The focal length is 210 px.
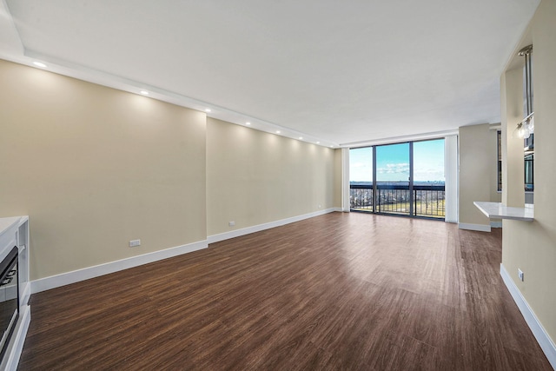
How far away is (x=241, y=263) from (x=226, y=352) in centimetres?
170

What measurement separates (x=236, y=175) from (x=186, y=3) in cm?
345

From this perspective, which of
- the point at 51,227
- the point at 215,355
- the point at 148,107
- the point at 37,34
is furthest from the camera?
the point at 148,107

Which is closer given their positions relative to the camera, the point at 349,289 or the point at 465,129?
the point at 349,289

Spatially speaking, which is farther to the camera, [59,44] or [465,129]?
[465,129]

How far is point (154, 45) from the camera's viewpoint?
2139 millimetres

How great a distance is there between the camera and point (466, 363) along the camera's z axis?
1442 millimetres

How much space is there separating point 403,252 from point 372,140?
449 cm

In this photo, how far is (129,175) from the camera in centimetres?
311

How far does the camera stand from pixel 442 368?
140 cm

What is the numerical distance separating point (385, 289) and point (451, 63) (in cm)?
283

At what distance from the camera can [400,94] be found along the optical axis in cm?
334

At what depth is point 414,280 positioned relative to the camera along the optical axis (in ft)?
8.70

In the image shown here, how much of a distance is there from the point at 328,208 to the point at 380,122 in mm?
4181

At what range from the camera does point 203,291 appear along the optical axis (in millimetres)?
2428

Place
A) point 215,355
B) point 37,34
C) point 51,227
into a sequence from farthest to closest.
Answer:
1. point 51,227
2. point 37,34
3. point 215,355

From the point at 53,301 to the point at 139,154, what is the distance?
2023mm

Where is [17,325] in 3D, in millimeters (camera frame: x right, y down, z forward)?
(-2027, 1089, 1598)

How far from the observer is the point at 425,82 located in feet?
9.71

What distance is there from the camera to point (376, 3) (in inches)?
64.1

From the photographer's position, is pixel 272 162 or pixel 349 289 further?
pixel 272 162

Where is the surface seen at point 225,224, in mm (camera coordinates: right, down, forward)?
(-1186, 882, 4629)

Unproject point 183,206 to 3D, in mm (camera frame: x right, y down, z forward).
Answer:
(-1710, 378, 3721)
